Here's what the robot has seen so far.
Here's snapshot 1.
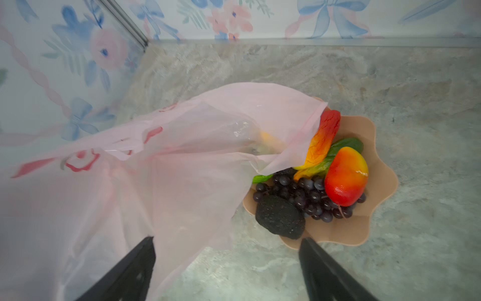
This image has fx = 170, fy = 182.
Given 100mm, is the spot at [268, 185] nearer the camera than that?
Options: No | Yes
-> No
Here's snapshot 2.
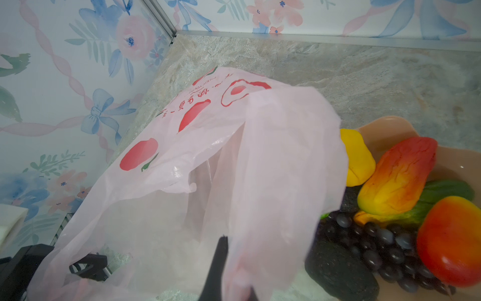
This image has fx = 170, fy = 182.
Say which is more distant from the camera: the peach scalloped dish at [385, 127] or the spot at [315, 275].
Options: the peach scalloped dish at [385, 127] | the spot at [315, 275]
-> the peach scalloped dish at [385, 127]
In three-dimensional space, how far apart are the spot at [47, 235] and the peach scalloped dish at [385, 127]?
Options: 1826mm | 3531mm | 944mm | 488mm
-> 944mm
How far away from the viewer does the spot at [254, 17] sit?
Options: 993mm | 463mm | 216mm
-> 463mm
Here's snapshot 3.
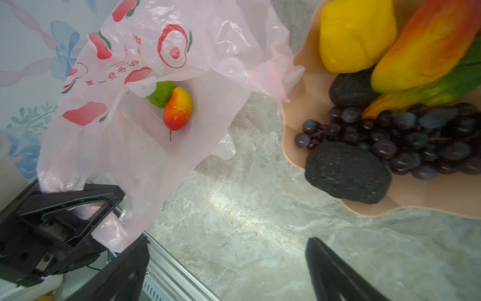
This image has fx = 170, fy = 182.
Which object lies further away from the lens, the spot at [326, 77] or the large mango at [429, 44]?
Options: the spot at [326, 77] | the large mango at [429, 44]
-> the spot at [326, 77]
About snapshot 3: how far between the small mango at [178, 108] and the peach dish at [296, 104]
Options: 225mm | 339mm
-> 225mm
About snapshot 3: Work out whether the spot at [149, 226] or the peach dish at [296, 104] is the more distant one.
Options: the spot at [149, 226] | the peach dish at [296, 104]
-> the spot at [149, 226]
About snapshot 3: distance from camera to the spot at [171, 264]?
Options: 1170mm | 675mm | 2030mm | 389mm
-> 389mm
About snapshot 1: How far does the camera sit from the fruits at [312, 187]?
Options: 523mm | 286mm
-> 286mm
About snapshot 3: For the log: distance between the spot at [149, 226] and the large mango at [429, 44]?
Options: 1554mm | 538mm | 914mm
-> 538mm
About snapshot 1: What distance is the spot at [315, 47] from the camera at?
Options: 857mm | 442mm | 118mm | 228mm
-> 442mm
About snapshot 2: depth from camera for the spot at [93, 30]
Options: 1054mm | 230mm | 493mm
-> 493mm
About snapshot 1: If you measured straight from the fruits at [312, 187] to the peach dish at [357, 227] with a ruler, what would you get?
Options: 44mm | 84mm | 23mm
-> 84mm
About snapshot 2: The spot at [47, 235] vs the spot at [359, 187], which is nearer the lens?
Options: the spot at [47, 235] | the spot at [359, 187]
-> the spot at [359, 187]
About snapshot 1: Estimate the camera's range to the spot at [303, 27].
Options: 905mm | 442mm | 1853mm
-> 442mm
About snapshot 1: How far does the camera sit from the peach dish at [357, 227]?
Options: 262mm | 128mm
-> 262mm
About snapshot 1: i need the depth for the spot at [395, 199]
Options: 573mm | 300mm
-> 300mm
